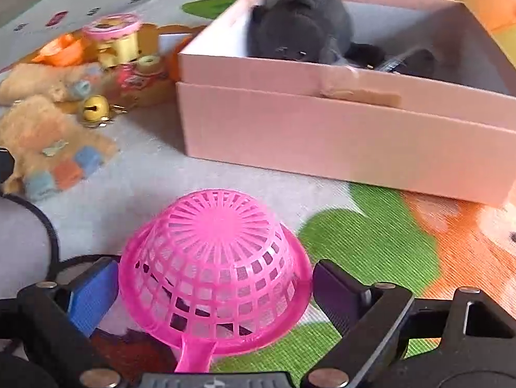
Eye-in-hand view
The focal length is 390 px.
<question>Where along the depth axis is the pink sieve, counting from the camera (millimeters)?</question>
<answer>approx. 112 millimetres</answer>
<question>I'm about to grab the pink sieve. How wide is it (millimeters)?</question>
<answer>approx. 56 millimetres</answer>
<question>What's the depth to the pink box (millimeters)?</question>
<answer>approx. 186 millimetres</answer>
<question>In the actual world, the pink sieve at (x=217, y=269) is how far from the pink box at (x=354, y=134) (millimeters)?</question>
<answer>approx. 112 millimetres</answer>
